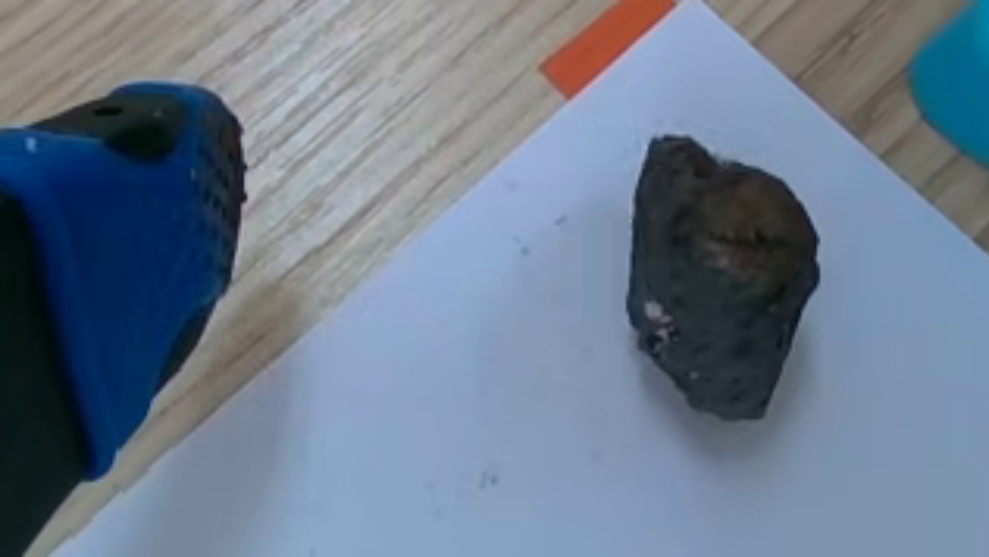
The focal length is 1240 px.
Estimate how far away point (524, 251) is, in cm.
13.7
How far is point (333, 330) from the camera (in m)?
0.131
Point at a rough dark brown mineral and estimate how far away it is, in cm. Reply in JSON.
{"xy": [721, 251], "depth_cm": 11.7}
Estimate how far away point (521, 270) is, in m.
0.136
